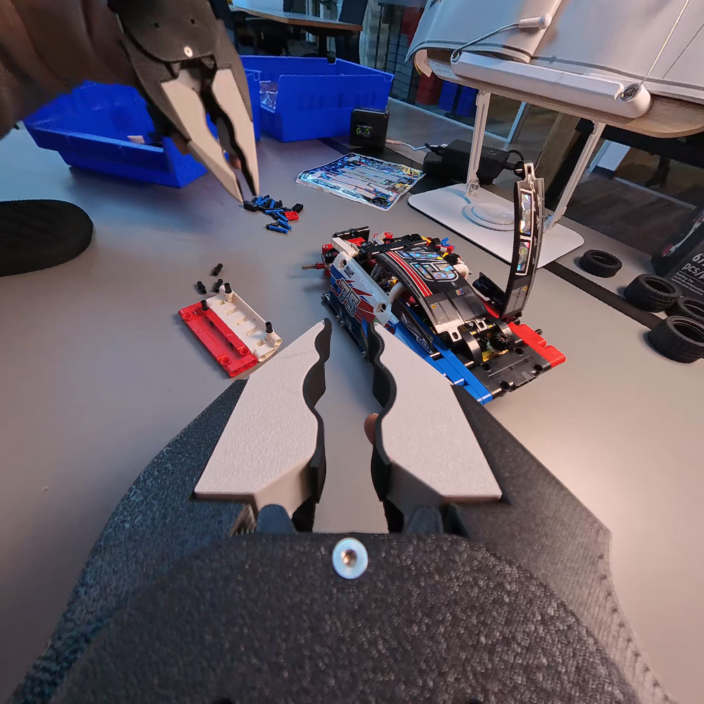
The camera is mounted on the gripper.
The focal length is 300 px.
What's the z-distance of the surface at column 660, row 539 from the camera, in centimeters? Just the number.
17.8

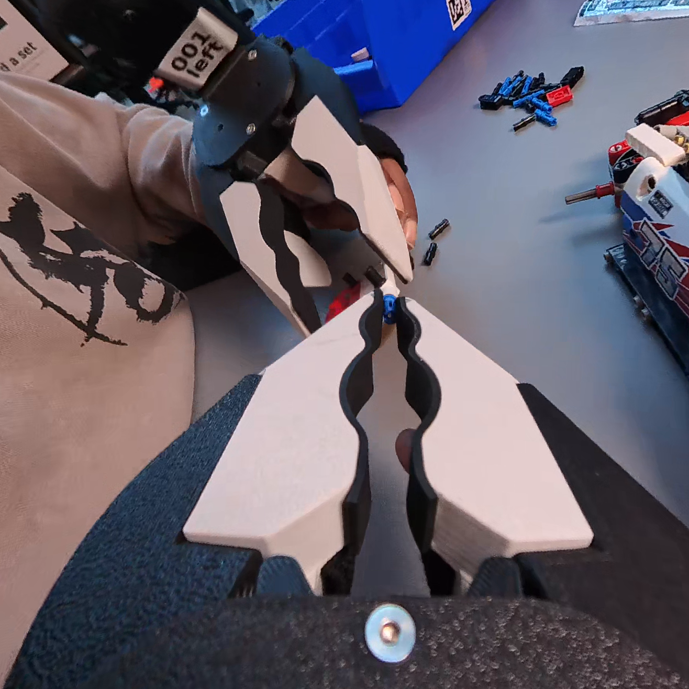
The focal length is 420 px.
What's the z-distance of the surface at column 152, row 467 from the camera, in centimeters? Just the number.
7.9

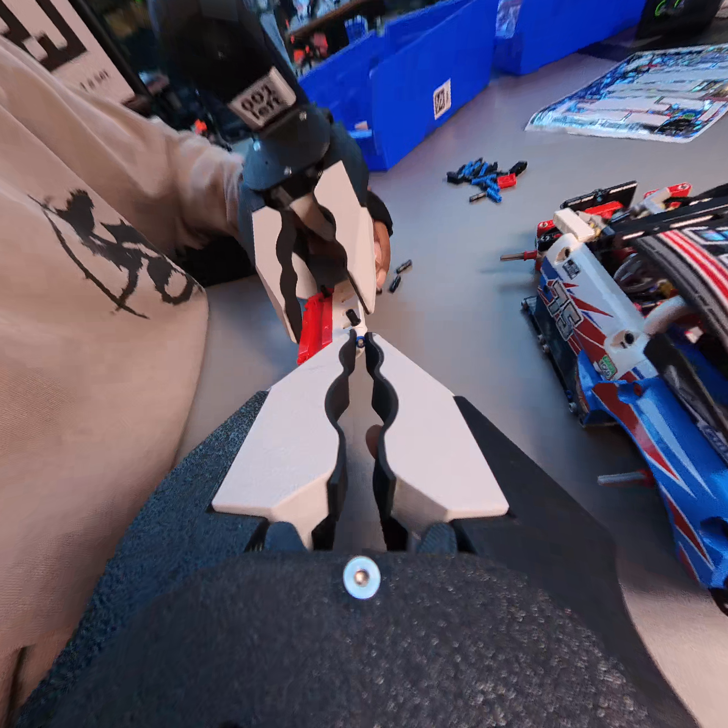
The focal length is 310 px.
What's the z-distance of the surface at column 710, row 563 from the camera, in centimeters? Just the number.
8.8

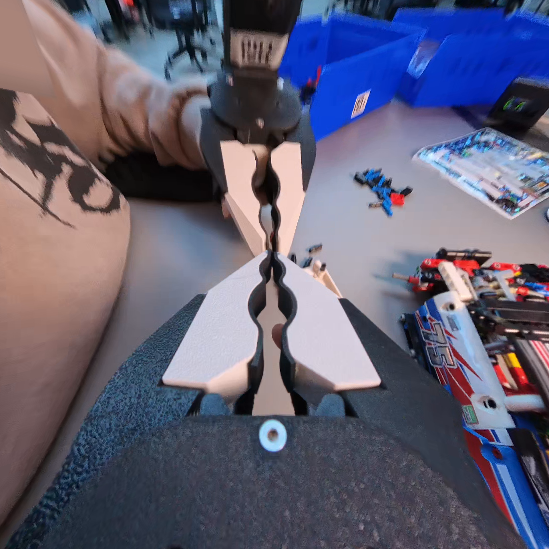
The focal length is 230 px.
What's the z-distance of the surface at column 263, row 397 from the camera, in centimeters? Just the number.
18.0

